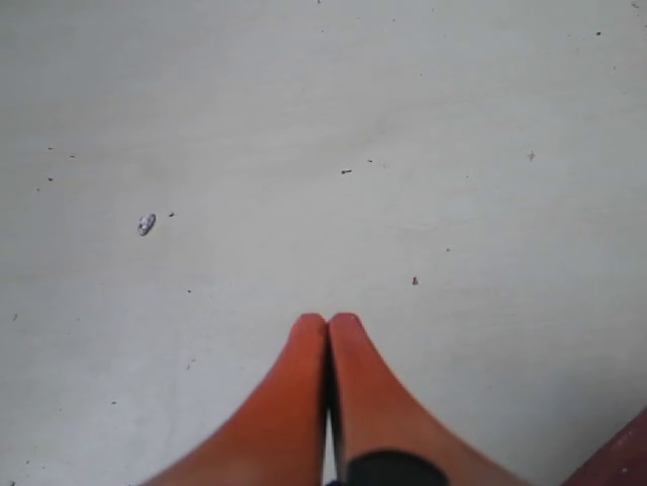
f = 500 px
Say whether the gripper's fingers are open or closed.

closed

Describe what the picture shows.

Two orange gripper fingers point over a pale, speckled surface with small dark marks, and part of a dark red object shows in the bottom right corner.

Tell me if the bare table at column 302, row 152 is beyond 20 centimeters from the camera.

Yep.

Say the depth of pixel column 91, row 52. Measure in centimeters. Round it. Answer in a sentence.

Pixel column 91, row 52 lies at roughly 39 centimeters from the camera.

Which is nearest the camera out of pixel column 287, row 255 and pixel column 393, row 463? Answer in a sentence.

Between pixel column 287, row 255 and pixel column 393, row 463, the one that comes first in depth is pixel column 393, row 463.

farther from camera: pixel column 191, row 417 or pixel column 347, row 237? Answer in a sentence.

Depth comparison of pixel column 191, row 417 and pixel column 347, row 237: the farther is pixel column 347, row 237.

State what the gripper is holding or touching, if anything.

nothing

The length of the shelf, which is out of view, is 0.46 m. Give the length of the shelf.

0.46 m

